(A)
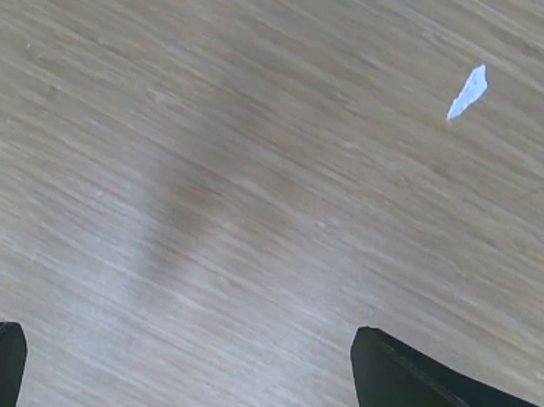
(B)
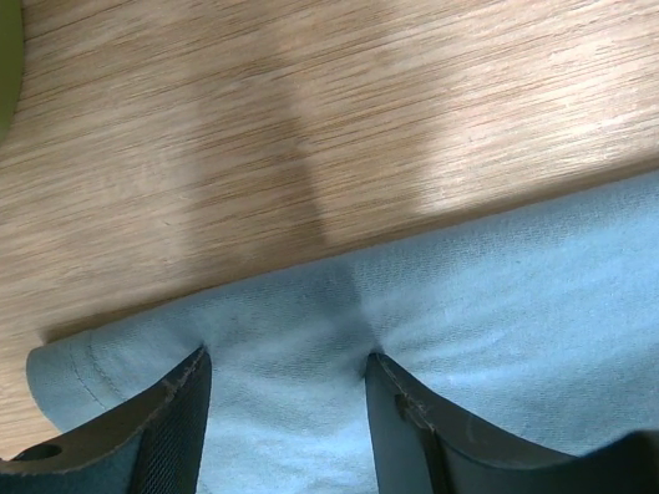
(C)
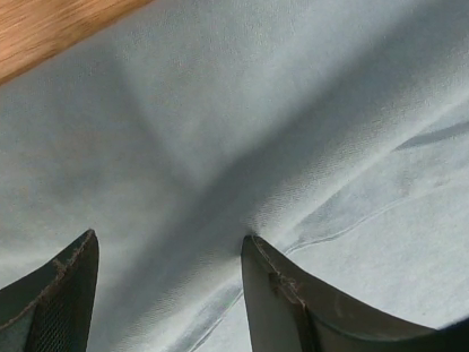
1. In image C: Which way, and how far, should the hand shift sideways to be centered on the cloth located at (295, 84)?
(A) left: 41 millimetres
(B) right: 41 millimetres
(B) right: 41 millimetres
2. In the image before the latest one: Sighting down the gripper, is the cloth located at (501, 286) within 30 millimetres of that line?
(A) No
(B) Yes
(A) No
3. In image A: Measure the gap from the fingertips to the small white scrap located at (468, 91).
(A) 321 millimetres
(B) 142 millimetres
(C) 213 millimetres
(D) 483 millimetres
(C) 213 millimetres
